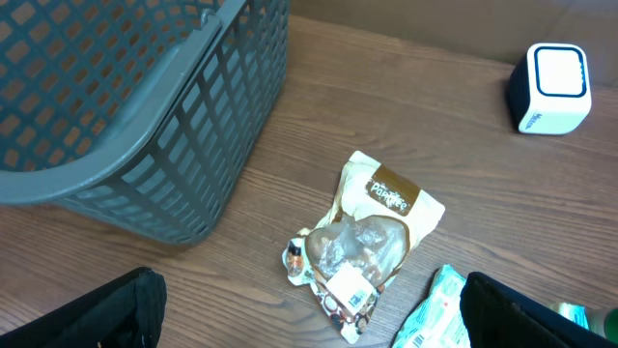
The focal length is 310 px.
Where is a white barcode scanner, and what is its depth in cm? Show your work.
Pixel: (550, 101)
Endpoints: (549, 43), (549, 133)
Apparent span = 133 − 43 = 90 px
Actual span ≈ 14.0 cm
Distance from the camera = focal length × actual span / apparent span = 310 × 14.0 / 90 = 48.2 cm
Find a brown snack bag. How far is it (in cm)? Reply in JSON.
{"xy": [344, 256], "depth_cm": 39.0}
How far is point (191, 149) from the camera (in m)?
0.29
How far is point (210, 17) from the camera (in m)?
0.26
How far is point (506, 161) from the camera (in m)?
0.49
